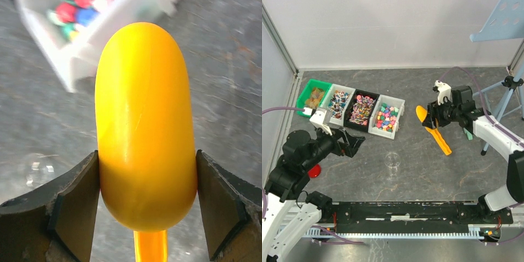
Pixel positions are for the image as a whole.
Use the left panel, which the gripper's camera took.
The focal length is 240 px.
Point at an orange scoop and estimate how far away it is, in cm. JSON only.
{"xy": [145, 123], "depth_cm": 11.8}
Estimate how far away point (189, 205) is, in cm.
12.8
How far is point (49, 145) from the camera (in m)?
0.325
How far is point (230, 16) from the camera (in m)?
0.249
